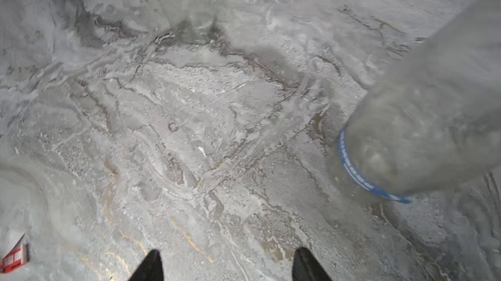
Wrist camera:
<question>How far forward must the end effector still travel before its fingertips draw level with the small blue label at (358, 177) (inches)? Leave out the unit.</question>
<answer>4.0</answer>
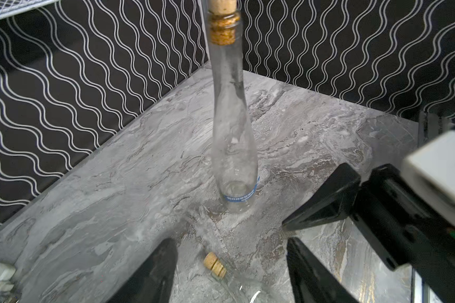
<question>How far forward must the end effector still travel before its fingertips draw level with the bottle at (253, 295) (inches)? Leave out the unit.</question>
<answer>3.7</answer>
